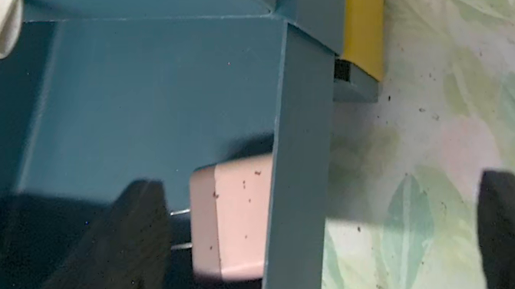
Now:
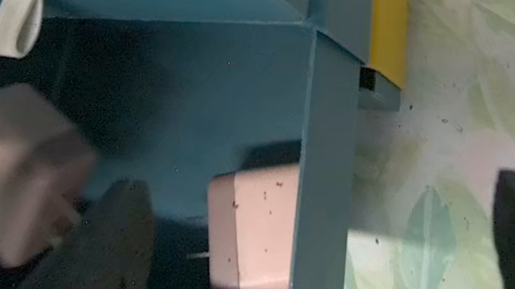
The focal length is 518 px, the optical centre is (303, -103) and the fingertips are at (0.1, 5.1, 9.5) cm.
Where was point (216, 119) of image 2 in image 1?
[196, 114]
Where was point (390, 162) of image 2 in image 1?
[370, 153]
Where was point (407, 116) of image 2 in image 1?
[385, 106]
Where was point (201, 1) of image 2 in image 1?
out of view
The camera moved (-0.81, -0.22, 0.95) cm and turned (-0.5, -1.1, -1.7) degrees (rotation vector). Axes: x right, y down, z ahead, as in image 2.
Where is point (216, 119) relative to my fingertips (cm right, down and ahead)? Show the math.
Same point in image 1: (196, 114)
Lens distortion: small, but non-square pixels can throw off triangulation
Depth by eye ≈ 25.3 cm
Right of the camera ≈ -4.3 cm
Down from the camera ≈ 10.1 cm
From the fingertips = (right, down, depth) - fingertips = (-4.3, 10.1, 25.3) - (0.1, 5.1, 9.5) = (-4.4, 5.0, 15.8) cm
Between the fingers? no
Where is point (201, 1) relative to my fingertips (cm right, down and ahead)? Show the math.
Same point in image 1: out of view, so can't triangulate
Depth by eye ≈ 16.4 cm
Right of the camera ≈ -3.2 cm
Down from the camera ≈ 3.1 cm
From the fingertips = (right, down, depth) - fingertips = (-3.2, 3.1, 16.4) - (0.1, 5.1, 9.5) = (-3.3, -2.0, 6.9) cm
Between the fingers? no
